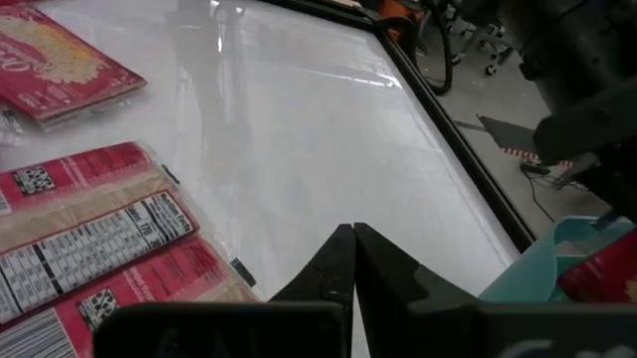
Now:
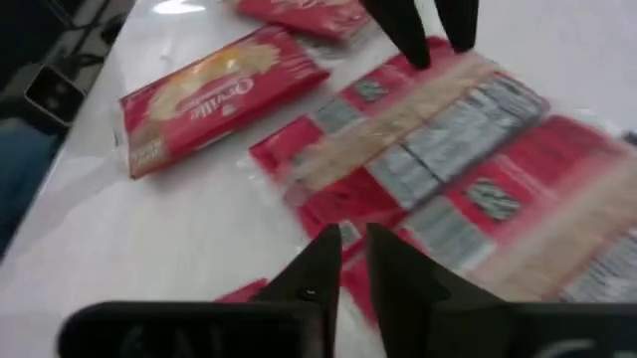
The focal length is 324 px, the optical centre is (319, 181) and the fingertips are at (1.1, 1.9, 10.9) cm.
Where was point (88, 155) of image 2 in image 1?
out of view
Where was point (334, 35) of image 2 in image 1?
[29, 111]
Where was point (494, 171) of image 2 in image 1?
[119, 283]
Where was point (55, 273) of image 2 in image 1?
out of view
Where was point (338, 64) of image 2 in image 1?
[23, 142]
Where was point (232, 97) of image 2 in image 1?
out of view
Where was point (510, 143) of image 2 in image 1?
[146, 257]
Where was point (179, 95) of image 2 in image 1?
out of view
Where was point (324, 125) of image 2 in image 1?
out of view
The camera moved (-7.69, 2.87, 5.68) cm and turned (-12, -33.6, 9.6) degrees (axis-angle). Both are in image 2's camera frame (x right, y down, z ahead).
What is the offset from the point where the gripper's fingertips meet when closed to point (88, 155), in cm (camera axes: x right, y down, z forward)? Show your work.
Match in image 1: out of view, so can't triangulate
Estimated depth ≈ 26.4 cm
Right of the camera ≈ -19.1 cm
Down from the camera ≈ -2.2 cm
From the fingertips = (right, down, depth) - fingertips = (-19.1, -2.2, 26.4) - (1.1, 1.9, 10.9) = (-20.2, -4.1, 15.5) cm
Between the fingers? no
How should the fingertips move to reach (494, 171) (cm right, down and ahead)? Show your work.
Match in image 1: (119, 283)
Lens distortion: small
With the camera's turn undone = (119, 283) rotated by (12, 33.6, -9.6) degrees = (343, 213)
Shift in x = 343 - 494 = -151 px
Pixels from centre = 343 - 319 = 24 px
Depth = (focal length × move right - pixels from centre × move ahead) / shift = (324 × (-7.69) - 24 × 5.68) / (-151) = (-2491.56 - 136.32) / (-151) = -2627.88 / (-151) = 17.4 cm
Right of the camera = (x - centre x) × depth / focal length = (494 - 319) × 17.4 / 324 = 9.4 cm
Down from the camera = (y - centre y) × depth / focal length = (171 - 181) × 17.4 / 324 = -0.5 cm
From the fingertips = (right, down, depth) - fingertips = (9.4, -0.5, 17.4) - (1.1, 1.9, 10.9) = (8.3, -2.4, 6.5) cm
Between the fingers? no
